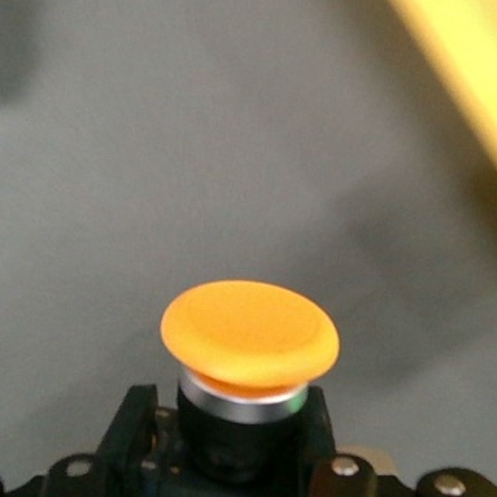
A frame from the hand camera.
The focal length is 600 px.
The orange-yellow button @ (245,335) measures 37 mm across.
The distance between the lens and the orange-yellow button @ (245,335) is 123 mm.
